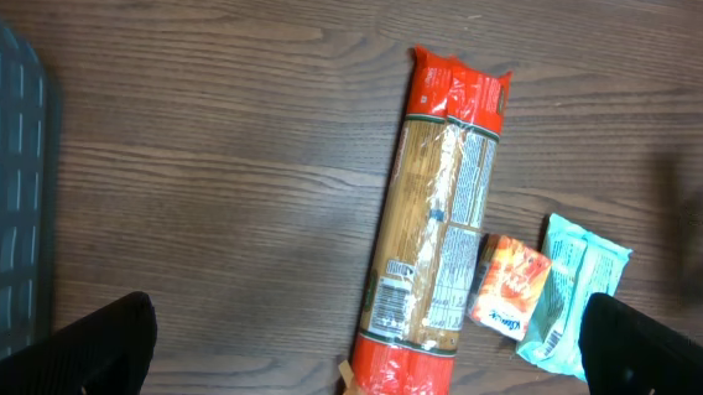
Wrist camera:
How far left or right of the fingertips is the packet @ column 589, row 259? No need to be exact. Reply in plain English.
For the packet @ column 589, row 259: 198mm right.

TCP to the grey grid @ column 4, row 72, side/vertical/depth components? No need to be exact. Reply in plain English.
226mm left, 19mm up and 182mm forward.

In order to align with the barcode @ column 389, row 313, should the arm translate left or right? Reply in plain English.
It's right for the barcode @ column 389, row 313.

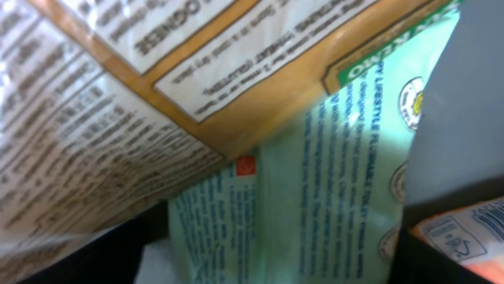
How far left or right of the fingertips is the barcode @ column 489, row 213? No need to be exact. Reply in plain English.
For the barcode @ column 489, row 213: 78mm right.

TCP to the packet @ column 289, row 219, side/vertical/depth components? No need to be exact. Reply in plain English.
10mm right, 27mm up and 21mm back.

